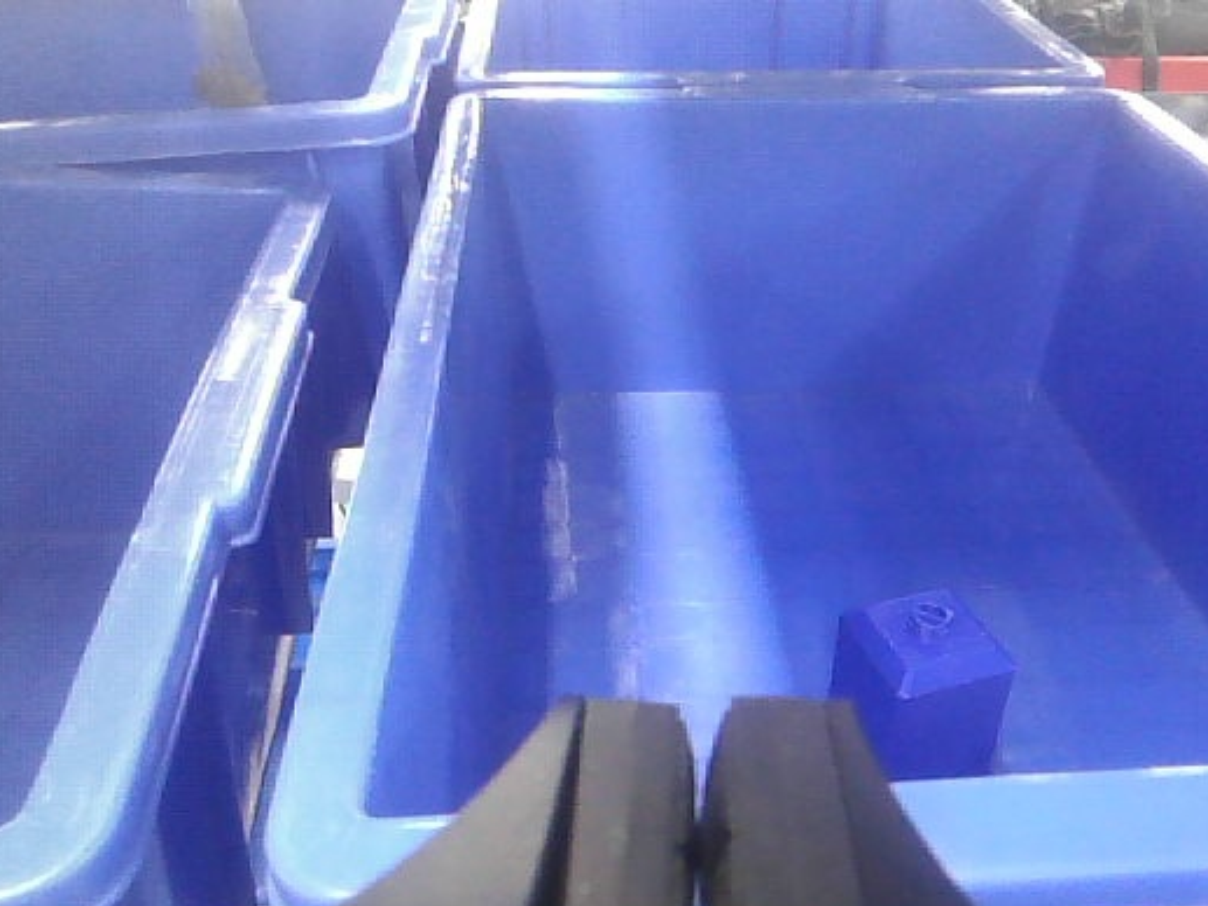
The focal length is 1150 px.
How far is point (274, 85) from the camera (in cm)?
77.7
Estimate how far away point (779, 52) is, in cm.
102.7
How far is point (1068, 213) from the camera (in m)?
0.628
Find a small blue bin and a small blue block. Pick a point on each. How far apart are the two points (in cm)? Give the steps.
Small blue bin: pixel (748, 367), depth ≈ 66.9 cm
Small blue block: pixel (924, 675), depth ≈ 37.5 cm
Gap across the image ≈ 14.1 cm
Depth gap = 66.9 - 37.5 = 29.4 cm
Straight-line distance = √(gap across the image² + depth gap²) = √(14.1² + 29.4²) = 32.6 cm
